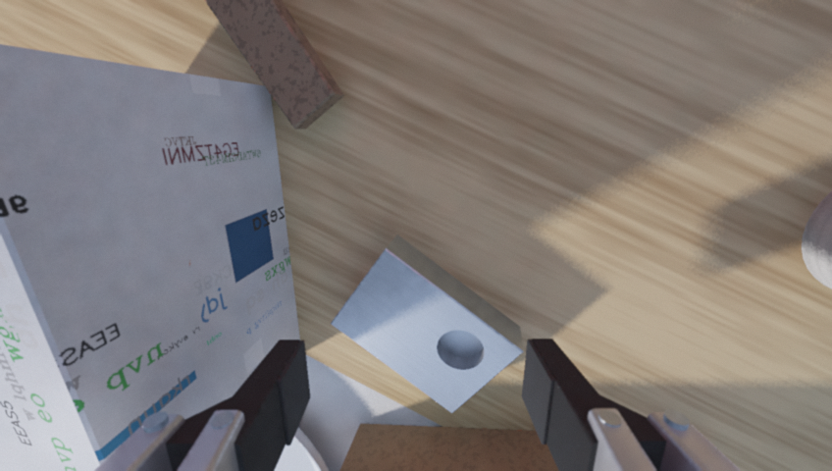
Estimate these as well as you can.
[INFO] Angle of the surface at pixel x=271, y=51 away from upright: 90 degrees
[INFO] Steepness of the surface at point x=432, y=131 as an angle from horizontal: 0 degrees
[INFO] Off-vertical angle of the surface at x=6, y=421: 90 degrees
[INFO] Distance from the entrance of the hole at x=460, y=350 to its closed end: 0.8 centimetres
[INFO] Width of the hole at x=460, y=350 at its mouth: 1.9 centimetres
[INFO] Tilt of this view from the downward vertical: 23 degrees
